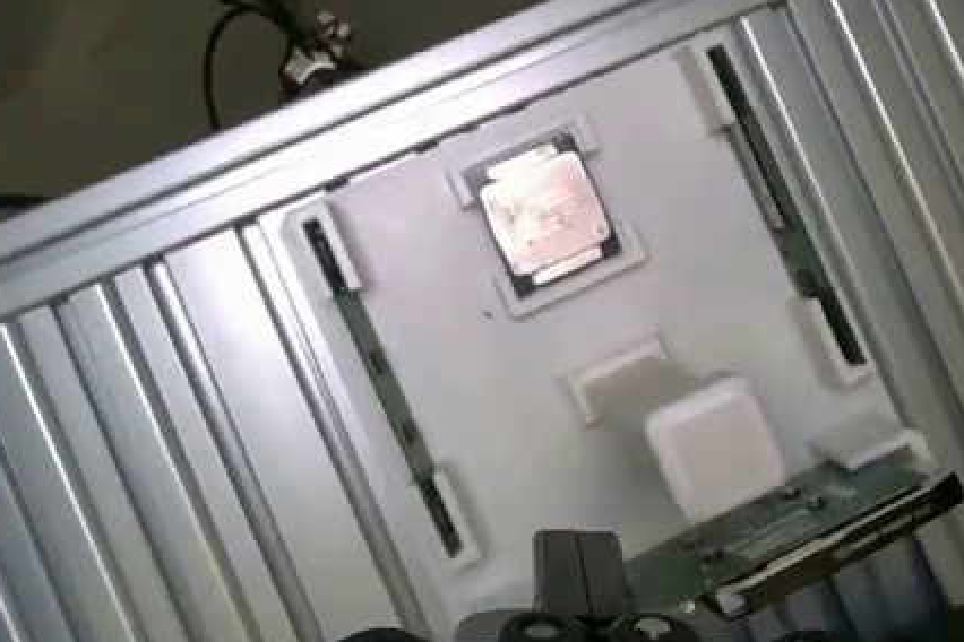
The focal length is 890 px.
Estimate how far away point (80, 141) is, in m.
1.214
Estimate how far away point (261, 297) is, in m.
0.358
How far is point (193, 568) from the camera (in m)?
0.348
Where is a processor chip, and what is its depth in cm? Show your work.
Location: (546, 215)
Edges: (519, 154), (570, 273)
Size in pixels = √((570 - 519)² + (273 - 154)²) = 129 px
Physical size ≈ 5.0 cm
Distance = focal length · physical size / size in pixels = 890 · 5.0 / 129 = 34.5 cm
